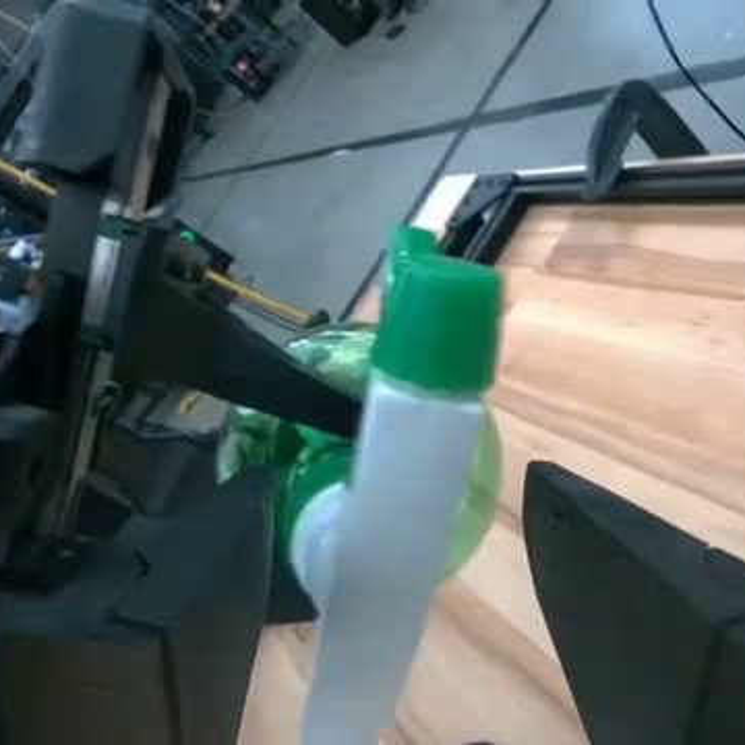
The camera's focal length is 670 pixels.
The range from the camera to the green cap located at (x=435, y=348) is 8 cm.
